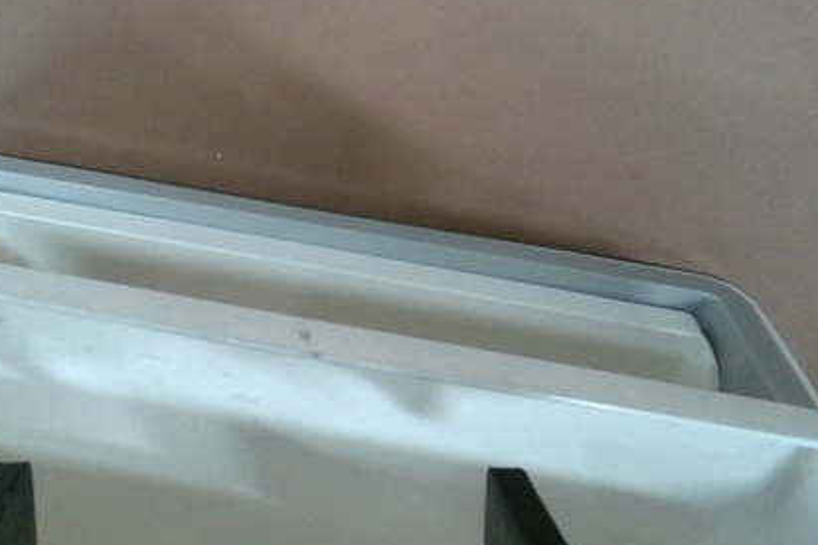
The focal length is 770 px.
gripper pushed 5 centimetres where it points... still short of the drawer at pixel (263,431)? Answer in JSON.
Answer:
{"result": false}
